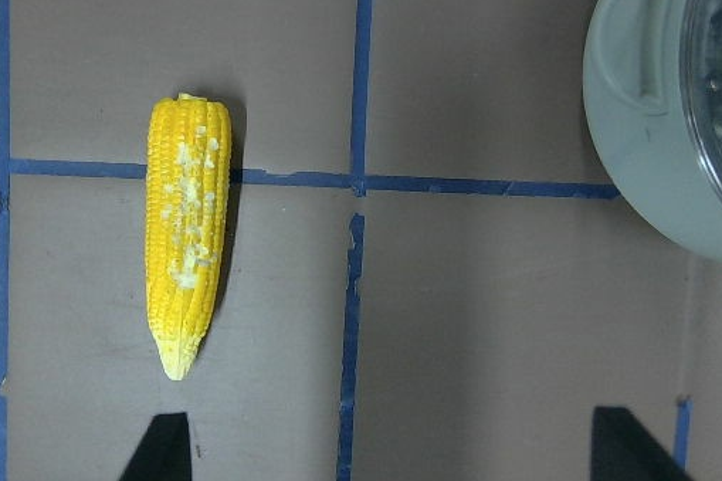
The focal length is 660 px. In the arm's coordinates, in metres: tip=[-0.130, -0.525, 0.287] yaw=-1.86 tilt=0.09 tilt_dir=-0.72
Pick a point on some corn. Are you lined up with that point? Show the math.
Corn: pixel (190, 251)
Going straight down, the gripper lands at: (341, 259)
Offset right in the image: about -0.094 m
Offset up in the image: about 0.014 m
Image right, in the arm's axes = (cos(yaw), sin(yaw)) = (cos(-1.86), sin(-1.86)) = (-0.285, -0.958)
Image up, in the arm's axes = (-sin(yaw), cos(yaw)) = (0.958, -0.285)
Move = offset right * image right + offset up * image up = -0.094 * (-0.285, -0.958) + 0.014 * (0.958, -0.285) = (0.040, 0.086) m
Target = tip + move = (-0.130, -0.525) + (0.040, 0.086) = (-0.090, -0.439) m
Distance to move = sqrt(0.040^2 + 0.086^2) = 0.095 m
Lined up (within 0.02 m)? 0.095 >= 0.02, so no
